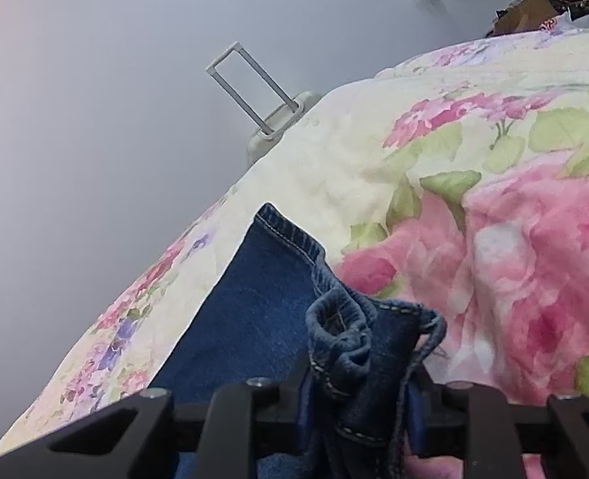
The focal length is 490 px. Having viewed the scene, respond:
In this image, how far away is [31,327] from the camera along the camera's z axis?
2.024m

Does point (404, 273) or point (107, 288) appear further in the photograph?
point (107, 288)

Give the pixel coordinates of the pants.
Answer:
[353,335]

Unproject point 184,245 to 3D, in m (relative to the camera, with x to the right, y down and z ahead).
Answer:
(-0.190, 0.009, 0.829)

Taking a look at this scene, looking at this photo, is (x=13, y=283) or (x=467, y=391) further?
(x=13, y=283)

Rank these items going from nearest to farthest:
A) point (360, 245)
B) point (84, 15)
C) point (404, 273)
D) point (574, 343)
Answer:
1. point (574, 343)
2. point (404, 273)
3. point (360, 245)
4. point (84, 15)

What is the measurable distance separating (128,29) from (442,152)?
189.4 cm

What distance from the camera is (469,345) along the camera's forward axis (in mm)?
198

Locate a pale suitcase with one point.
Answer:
[275,119]

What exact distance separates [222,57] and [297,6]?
1.378ft

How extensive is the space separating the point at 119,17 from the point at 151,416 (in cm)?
207.8

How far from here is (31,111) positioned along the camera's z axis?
1822mm

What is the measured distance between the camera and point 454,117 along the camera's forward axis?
333mm

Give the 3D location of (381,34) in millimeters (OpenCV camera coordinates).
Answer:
(358, -892, 1965)

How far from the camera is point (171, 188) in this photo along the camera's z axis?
1.983m

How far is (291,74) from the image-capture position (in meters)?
1.946

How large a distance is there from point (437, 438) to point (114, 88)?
2043 millimetres

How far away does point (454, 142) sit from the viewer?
0.283m

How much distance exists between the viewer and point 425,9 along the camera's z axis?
197.8 centimetres
